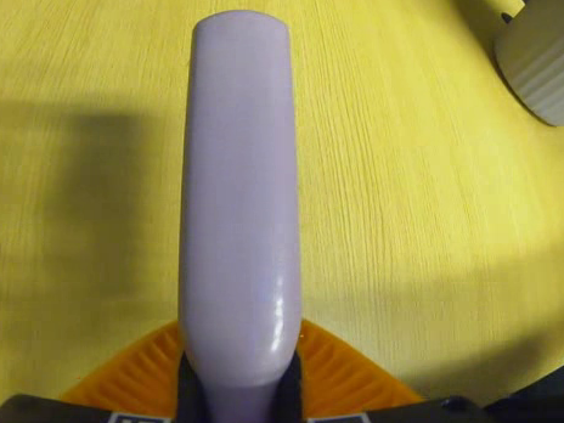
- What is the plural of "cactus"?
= Cacti or cactuses
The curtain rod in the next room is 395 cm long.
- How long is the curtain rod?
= The curtain rod is 395 cm long.
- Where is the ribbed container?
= It is on the wood-grain surface, in the top right corner.
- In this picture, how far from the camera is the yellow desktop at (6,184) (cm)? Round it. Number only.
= 22
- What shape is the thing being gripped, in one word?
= Cylinder
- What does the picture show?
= A smooth, pale lilac cylindrical object is held by a gripper with orange ribbed fingers above a yellowish wood-grain surface.
